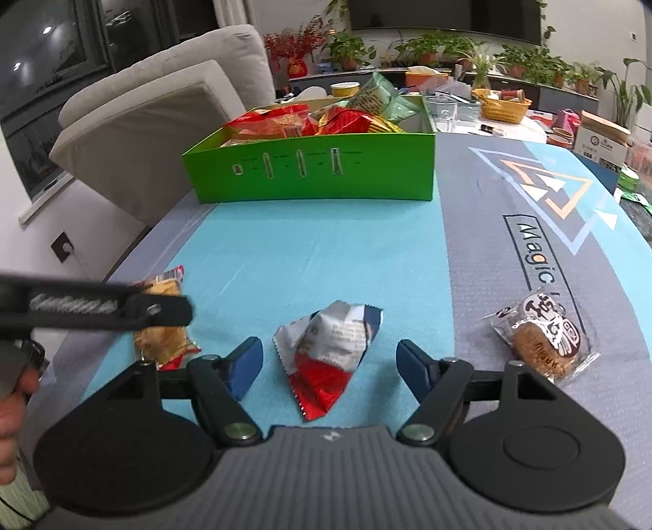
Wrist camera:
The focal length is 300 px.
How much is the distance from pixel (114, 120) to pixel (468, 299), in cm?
65.2 centimetres.

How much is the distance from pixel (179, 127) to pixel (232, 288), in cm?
43.2 centimetres.

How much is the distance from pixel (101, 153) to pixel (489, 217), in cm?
75.9 centimetres.

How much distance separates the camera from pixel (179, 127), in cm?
47.8 centimetres.

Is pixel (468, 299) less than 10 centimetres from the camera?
No.

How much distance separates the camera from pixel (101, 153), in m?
0.513 metres.

